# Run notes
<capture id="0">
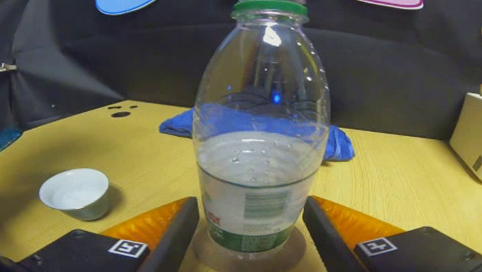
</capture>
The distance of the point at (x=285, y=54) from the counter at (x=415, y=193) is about 0.29 meters.
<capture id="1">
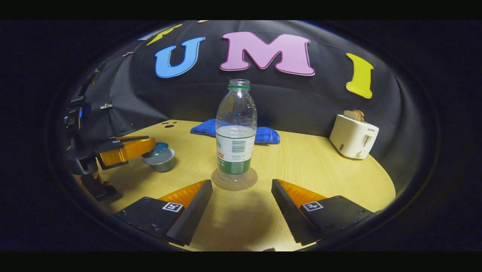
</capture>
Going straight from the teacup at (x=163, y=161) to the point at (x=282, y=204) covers 0.25 meters.
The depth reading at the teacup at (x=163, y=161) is 0.21 meters.
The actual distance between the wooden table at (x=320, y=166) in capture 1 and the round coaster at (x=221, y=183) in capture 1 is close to 0.28 meters.
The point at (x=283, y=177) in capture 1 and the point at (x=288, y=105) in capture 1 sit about 0.35 meters from each other.
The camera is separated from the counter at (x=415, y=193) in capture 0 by 0.20 meters.
